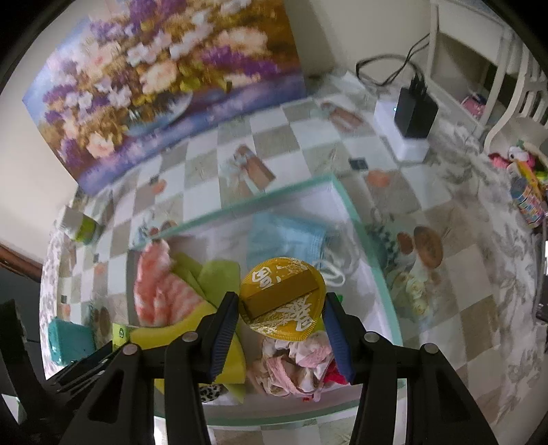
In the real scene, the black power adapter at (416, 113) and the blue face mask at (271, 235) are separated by 232 millimeters, point to point.
